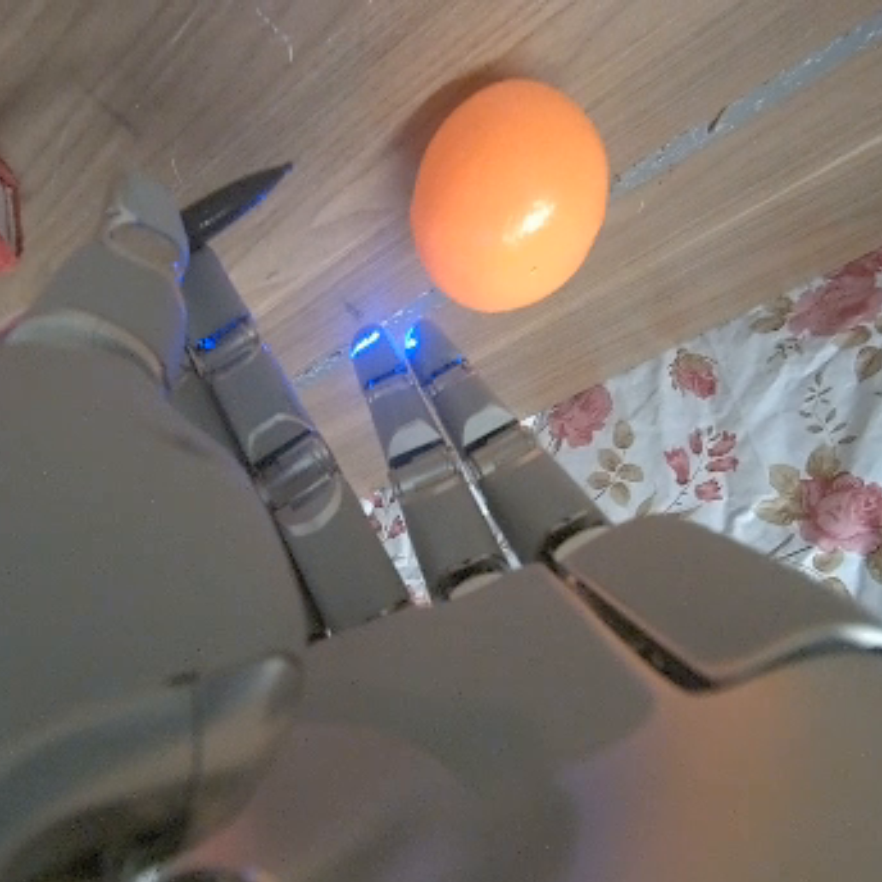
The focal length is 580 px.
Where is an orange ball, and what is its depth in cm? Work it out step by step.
Pixel: (508, 214)
Edge pixels: (424, 154), (594, 239)
Size in pixels = √((594 - 424)² + (239 - 154)²) = 190 px
Actual size ≈ 6.9 cm
Depth = focal length × actual size / size in pixels = 580 × 6.9 / 190 = 21.1 cm
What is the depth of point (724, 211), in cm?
34.5
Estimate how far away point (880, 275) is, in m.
0.446
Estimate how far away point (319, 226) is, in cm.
26.4
